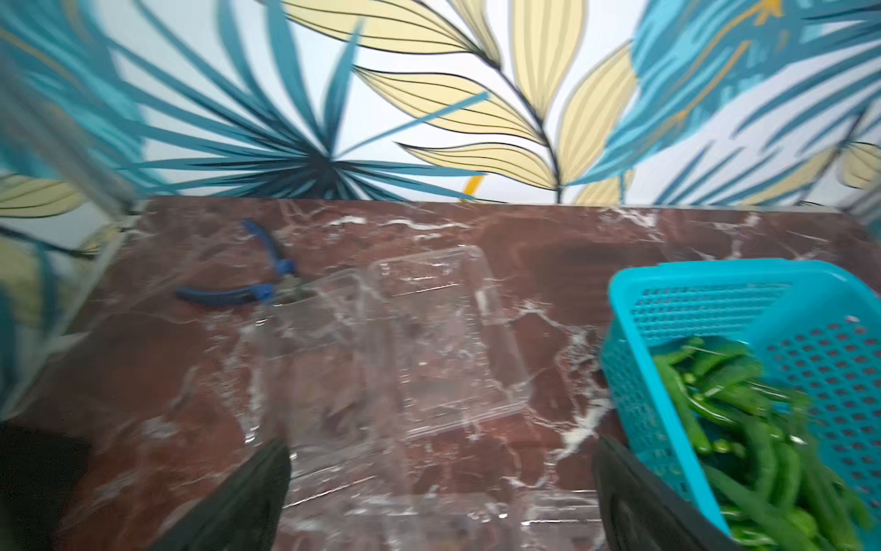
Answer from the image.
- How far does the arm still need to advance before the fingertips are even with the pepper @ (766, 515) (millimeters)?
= 63
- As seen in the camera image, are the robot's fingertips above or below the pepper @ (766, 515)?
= above
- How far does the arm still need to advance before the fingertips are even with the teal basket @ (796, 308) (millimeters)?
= 216
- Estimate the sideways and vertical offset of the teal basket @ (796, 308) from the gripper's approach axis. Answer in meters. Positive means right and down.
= +0.383, +0.092
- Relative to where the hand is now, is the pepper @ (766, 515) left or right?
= right
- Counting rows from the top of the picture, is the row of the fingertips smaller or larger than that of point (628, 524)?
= smaller
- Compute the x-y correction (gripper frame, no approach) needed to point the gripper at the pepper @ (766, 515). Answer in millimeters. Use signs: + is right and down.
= +238, +159
